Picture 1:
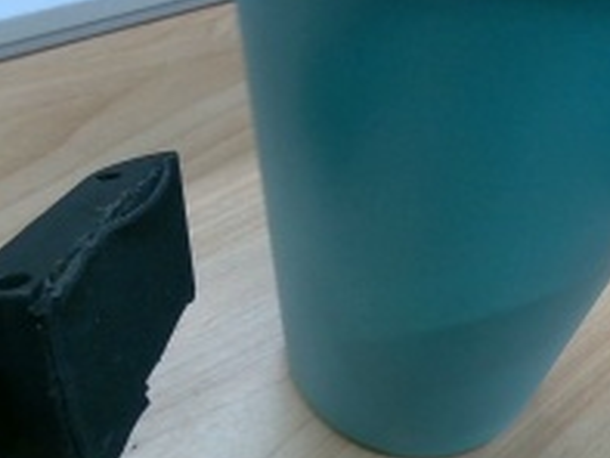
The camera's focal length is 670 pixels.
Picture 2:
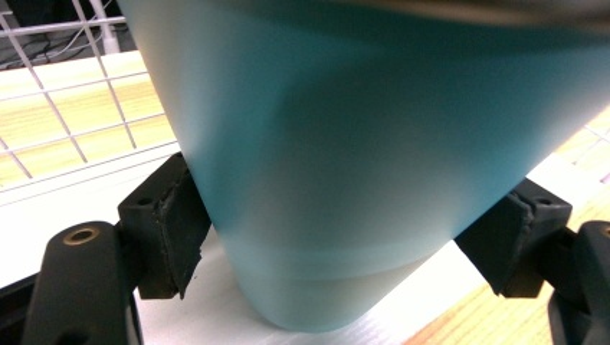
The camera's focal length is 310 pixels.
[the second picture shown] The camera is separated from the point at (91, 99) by 25 cm.
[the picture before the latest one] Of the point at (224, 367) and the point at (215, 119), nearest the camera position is the point at (224, 367).
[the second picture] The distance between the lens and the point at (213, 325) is 12 cm.
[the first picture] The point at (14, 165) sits 21 cm from the camera.
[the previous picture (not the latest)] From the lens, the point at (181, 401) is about 16 cm away.
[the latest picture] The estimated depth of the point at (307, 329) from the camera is 12 cm.
